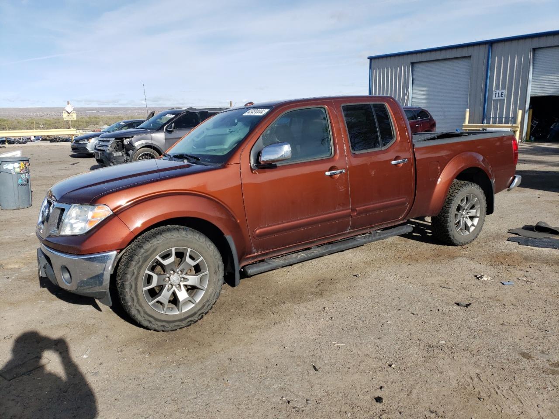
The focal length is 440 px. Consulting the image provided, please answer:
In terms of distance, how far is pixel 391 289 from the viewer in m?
4.38

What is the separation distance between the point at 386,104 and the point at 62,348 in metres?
4.02

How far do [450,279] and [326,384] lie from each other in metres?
2.29

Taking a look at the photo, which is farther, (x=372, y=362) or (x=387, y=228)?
(x=387, y=228)

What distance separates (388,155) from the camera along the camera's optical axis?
4812 millimetres

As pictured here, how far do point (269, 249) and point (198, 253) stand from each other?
785mm

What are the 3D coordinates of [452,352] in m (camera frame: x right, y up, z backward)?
(1.26, -1.04, -3.21)

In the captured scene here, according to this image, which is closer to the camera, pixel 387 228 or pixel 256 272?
pixel 256 272

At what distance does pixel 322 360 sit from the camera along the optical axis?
3.15 metres

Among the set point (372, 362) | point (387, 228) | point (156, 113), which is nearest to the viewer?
point (372, 362)

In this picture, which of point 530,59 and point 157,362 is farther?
point 530,59

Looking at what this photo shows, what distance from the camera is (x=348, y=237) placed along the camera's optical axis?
185 inches

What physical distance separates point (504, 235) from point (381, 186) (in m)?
2.48

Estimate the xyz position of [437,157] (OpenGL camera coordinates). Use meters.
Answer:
(1.87, 0.62, -5.20)

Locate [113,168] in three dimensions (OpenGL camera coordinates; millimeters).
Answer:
(-1661, 408, -4406)

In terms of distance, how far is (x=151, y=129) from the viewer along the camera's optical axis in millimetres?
11891

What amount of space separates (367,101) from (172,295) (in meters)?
2.95

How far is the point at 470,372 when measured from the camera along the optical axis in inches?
117

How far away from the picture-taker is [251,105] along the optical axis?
4766 mm

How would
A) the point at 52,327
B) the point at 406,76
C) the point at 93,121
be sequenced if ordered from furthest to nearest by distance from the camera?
the point at 93,121
the point at 406,76
the point at 52,327

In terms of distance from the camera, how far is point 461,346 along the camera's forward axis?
10.7 feet

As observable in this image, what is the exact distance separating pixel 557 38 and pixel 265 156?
74.8 feet

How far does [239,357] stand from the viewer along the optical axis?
3254 mm
